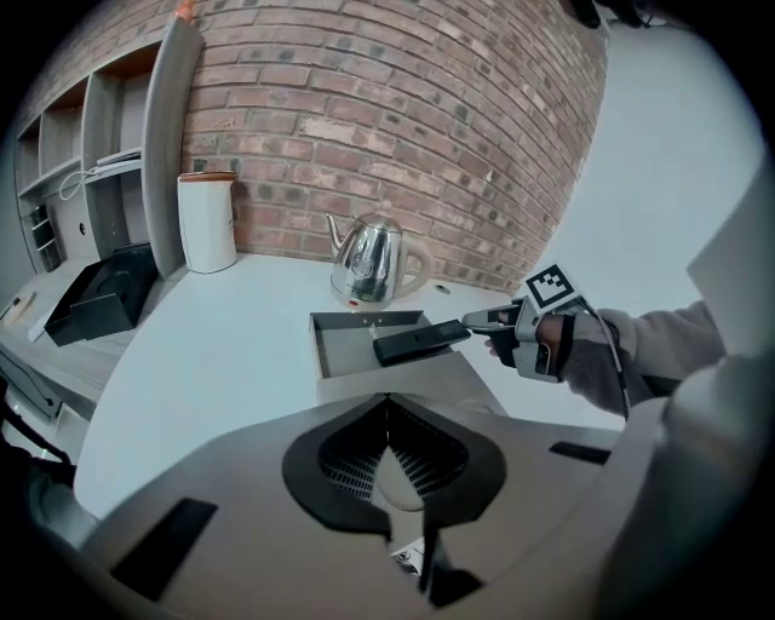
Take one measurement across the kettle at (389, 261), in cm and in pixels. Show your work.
True span ≈ 19.9 cm
Edge pixels: (334, 263), (432, 260)
Span in pixels = √((432 − 334)² + (263 − 260)²) = 98 px
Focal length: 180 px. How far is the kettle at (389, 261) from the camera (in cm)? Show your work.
Distance = focal length × true span ÷ span in pixels = 180 × 19.9 ÷ 98 = 36.6 cm
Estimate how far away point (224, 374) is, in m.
0.19
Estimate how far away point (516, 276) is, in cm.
77.0
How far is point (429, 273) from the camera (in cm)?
37.4
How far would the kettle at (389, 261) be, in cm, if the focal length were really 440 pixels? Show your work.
Distance = focal length × true span ÷ span in pixels = 440 × 19.9 ÷ 98 = 89.3 cm
